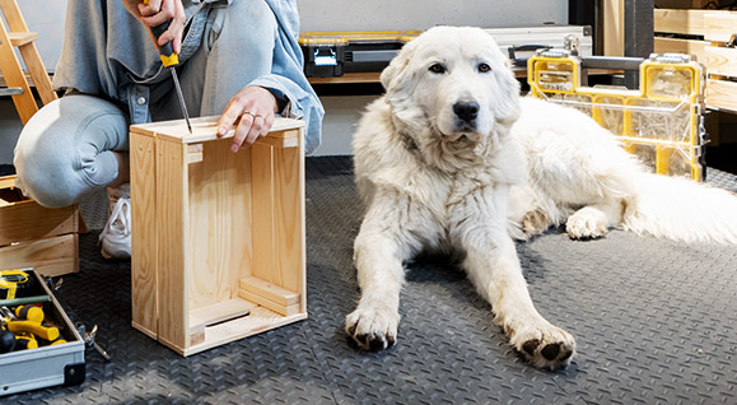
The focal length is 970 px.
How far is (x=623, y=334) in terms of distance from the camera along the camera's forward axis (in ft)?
5.39

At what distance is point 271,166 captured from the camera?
5.41ft

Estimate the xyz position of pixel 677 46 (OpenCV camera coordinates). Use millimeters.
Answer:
(1012, -520, 3351)

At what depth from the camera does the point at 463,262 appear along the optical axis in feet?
6.43

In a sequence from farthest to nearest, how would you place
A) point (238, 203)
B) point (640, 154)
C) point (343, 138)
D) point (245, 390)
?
1. point (343, 138)
2. point (640, 154)
3. point (238, 203)
4. point (245, 390)

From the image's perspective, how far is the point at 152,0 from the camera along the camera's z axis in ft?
4.81

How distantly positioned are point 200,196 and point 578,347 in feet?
2.12

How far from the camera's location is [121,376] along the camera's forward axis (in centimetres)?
138

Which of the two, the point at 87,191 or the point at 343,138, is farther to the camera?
the point at 343,138

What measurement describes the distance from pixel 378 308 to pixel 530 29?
1.89 metres

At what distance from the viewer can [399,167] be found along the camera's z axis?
77.3 inches

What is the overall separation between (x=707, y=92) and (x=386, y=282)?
1850mm

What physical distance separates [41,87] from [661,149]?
5.71 feet

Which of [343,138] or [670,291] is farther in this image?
[343,138]

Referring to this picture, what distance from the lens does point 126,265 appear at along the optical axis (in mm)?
2003

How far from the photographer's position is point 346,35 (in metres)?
3.20

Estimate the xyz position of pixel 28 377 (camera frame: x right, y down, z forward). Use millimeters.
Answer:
(-470, 243, 1305)

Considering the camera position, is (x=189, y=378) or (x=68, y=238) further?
(x=68, y=238)

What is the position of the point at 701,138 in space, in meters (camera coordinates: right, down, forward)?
(0.91, -0.18, 2.80)

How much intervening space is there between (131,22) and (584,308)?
99cm

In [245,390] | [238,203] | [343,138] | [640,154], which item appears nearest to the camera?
[245,390]

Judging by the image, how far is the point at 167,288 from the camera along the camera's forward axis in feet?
4.91

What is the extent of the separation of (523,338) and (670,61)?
153 centimetres
